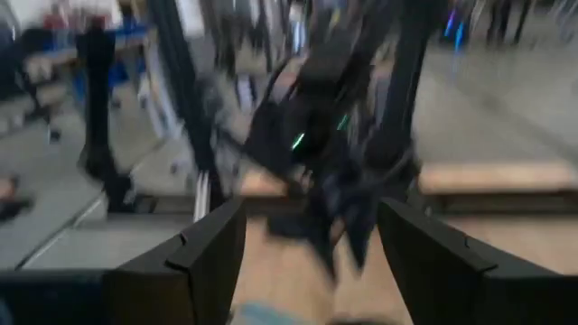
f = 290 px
From the viewpoint of this photo, point (x=60, y=188) is 2.56 m away.
From the viewpoint of this photo, point (x=129, y=47) is 4.08 m away.
From the viewpoint of this photo, point (x=524, y=62) is 4.04 m away.
From the viewpoint of this photo, point (x=449, y=304) is 0.07 m away.
From the viewpoint of this photo, point (x=461, y=244) is 0.07 m away.
